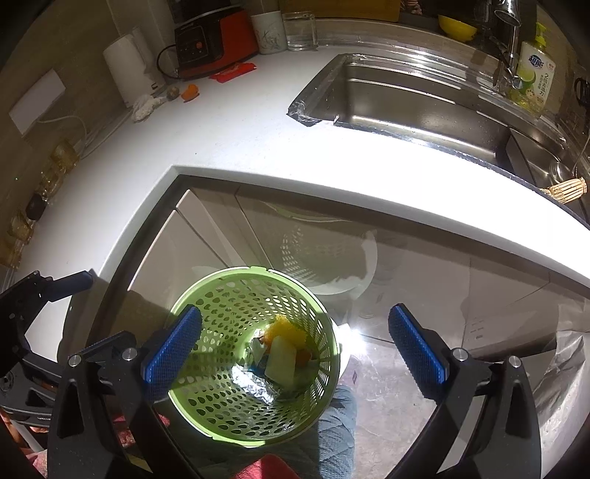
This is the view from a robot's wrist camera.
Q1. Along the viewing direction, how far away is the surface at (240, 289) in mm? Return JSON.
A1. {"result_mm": 371}

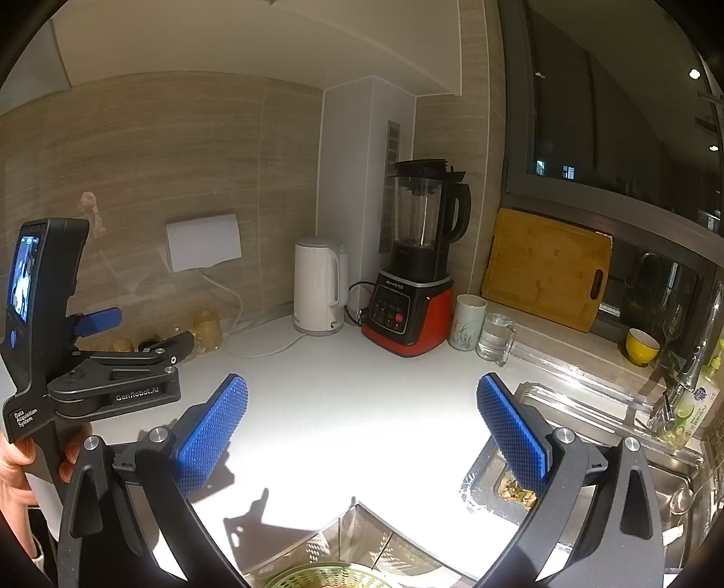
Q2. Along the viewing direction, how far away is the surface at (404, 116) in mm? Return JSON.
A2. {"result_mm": 696}

